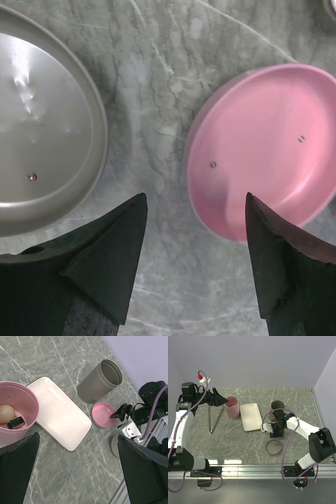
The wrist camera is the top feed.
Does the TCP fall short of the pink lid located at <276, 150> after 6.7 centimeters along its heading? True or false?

false

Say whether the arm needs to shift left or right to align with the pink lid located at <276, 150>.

right

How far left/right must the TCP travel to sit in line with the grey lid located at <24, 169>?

10.2 centimeters left

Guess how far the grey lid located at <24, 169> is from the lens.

~16.2 centimeters

